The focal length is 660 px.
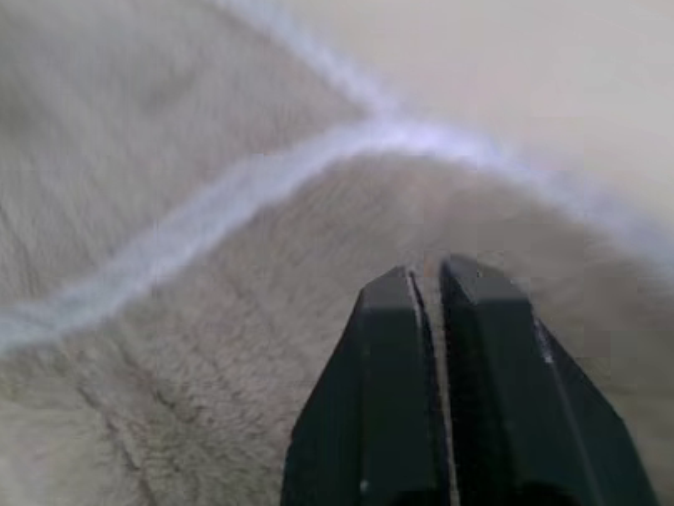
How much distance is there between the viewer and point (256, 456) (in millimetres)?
110

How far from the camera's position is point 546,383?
0.214ft

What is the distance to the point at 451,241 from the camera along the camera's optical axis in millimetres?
138

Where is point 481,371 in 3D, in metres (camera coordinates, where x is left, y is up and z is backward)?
(-0.015, -0.013, -0.069)

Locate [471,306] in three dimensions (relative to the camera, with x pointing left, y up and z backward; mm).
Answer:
(-16, -6, -77)

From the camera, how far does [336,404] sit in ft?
0.23

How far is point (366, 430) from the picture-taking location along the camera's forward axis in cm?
6.3

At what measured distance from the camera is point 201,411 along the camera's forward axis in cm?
11.7

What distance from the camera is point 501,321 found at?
0.240 feet

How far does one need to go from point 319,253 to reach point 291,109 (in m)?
0.06

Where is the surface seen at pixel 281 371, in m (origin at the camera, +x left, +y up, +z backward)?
(0.010, -0.022, -0.121)

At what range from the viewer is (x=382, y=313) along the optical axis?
7.7 cm

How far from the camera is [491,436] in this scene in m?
0.06
